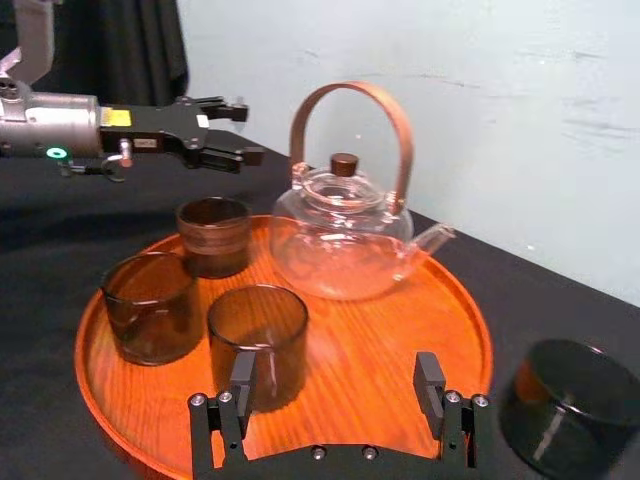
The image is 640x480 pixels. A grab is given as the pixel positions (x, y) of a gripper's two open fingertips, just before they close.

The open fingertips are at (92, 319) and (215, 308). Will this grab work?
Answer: Yes

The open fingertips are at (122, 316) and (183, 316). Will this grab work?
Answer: No

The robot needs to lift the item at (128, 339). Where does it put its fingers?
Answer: [[92, 321], [213, 295]]

